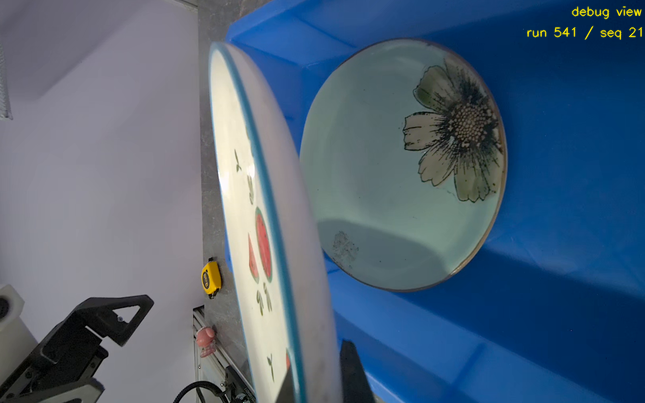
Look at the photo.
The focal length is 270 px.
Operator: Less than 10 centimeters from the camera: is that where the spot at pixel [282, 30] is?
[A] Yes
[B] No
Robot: B
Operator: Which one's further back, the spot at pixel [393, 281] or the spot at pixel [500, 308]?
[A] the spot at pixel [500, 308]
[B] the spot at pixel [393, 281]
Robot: B
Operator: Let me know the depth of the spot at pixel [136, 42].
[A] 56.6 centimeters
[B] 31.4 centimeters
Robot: A
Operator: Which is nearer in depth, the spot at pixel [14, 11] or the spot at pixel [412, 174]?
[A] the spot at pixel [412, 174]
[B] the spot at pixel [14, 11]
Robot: A
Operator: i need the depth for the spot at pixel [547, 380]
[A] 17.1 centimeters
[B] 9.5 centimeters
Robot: A
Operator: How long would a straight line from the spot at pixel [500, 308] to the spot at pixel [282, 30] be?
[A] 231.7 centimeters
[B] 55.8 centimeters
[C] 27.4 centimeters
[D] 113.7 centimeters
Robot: C
